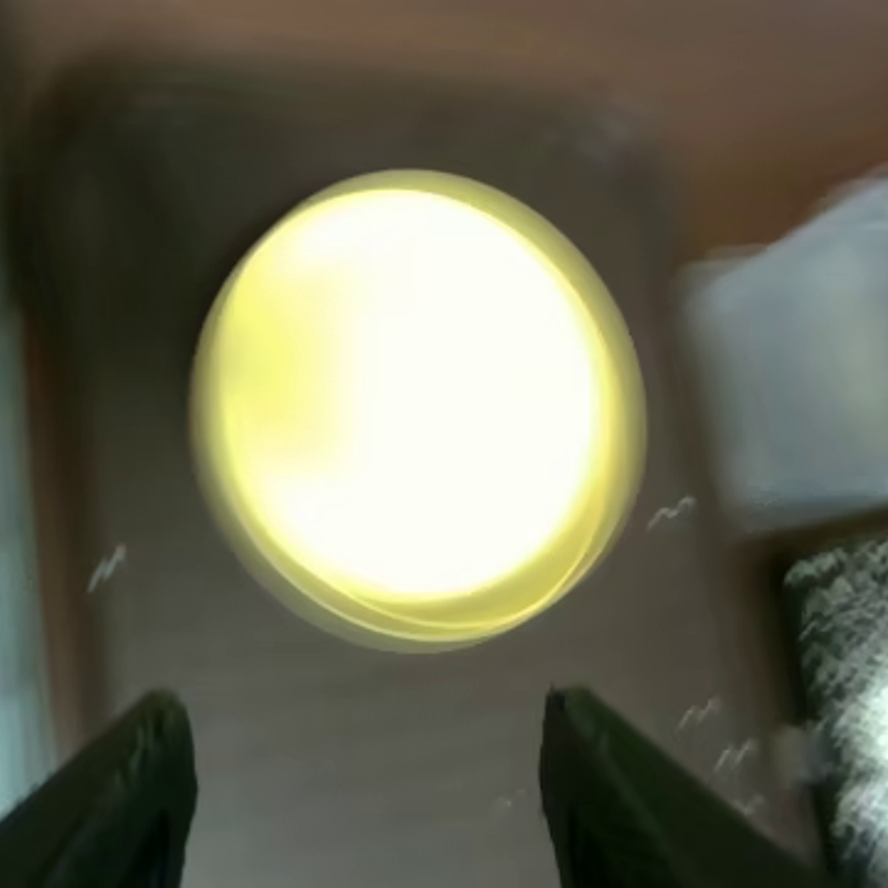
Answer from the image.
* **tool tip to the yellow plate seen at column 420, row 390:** 10.2 inches
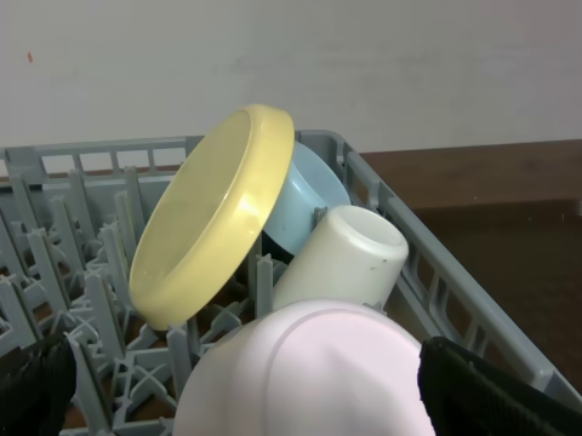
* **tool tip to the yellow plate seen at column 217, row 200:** 5.6 inches
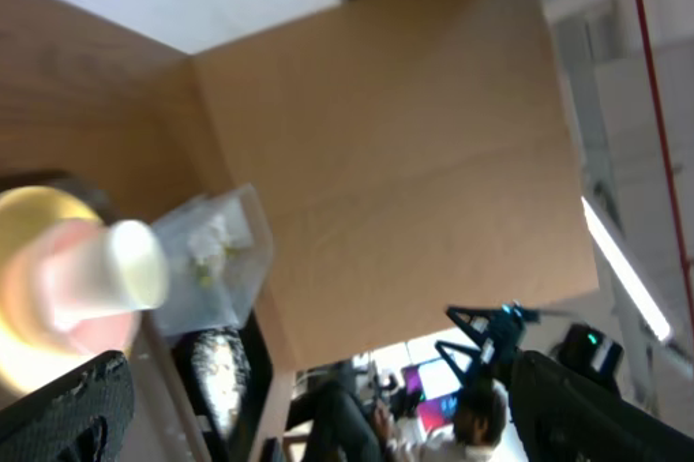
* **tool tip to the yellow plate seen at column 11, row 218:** 14.2 inches
